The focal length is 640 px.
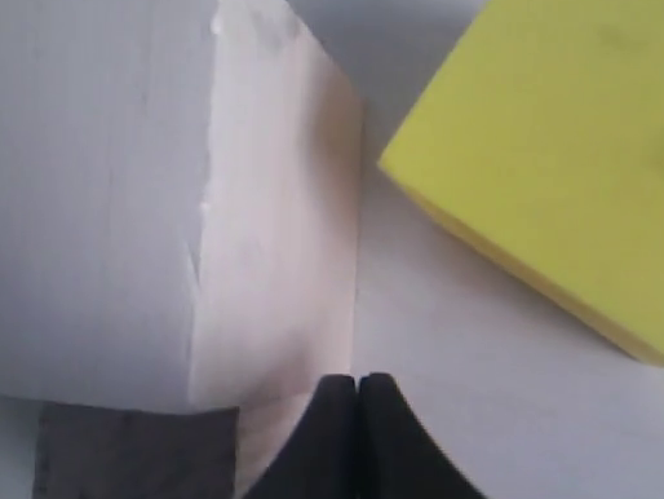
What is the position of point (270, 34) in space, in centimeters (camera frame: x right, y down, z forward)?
(-1.2, -4.2, 12.5)

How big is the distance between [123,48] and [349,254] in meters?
0.081

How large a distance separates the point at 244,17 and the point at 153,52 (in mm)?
18

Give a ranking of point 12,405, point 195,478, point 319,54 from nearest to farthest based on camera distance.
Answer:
1. point 195,478
2. point 319,54
3. point 12,405

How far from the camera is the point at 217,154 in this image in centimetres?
10.7

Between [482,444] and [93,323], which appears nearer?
[93,323]

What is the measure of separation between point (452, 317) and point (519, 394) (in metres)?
0.025

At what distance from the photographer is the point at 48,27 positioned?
117 millimetres

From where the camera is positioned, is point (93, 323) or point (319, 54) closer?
point (93, 323)

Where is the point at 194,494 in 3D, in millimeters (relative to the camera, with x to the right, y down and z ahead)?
(-27, 48, 127)

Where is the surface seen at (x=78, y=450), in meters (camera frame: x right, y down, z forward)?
(-0.053, 0.042, 0.137)

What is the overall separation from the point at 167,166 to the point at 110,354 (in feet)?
0.105

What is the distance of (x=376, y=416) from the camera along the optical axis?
0.098 m

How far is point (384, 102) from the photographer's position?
0.181 meters

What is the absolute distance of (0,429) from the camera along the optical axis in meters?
0.209

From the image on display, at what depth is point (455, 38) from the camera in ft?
0.580

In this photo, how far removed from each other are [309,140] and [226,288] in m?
0.048

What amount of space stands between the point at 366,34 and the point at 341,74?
0.029 metres

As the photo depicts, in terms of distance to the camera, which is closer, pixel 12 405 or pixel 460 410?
pixel 460 410

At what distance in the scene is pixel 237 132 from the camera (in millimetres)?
113

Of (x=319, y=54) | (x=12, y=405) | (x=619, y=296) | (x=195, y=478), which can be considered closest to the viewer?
(x=619, y=296)

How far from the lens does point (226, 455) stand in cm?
12.6

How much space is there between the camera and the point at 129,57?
11.0 centimetres
